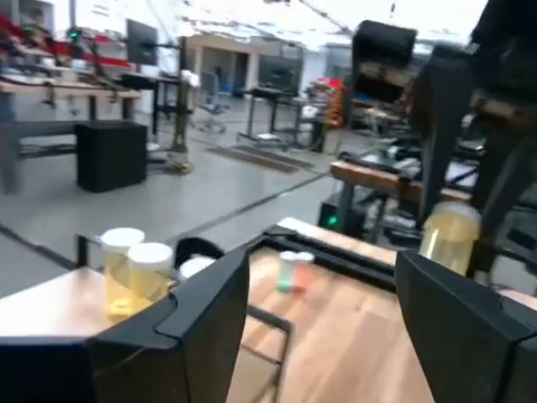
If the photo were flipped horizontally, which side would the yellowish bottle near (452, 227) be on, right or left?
left

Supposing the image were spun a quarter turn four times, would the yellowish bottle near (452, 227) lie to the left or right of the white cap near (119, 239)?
right

